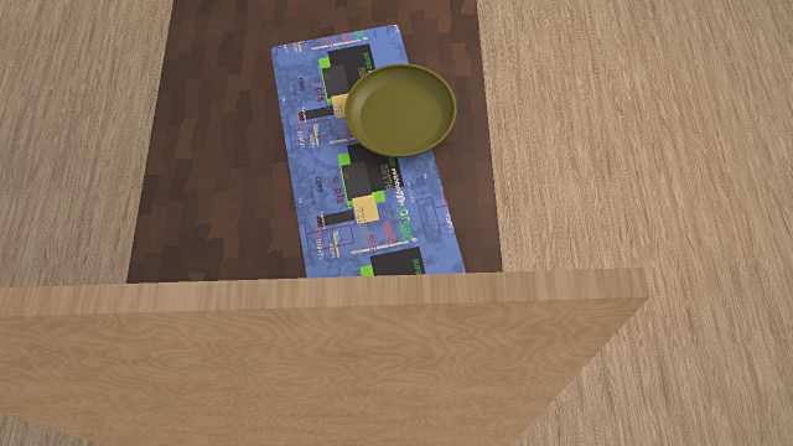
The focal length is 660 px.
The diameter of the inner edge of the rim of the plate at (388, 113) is 18.2 centimeters.
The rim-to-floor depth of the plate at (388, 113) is 2.1 centimeters.
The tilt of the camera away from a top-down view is 26°.
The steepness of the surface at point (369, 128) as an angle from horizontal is 2°.
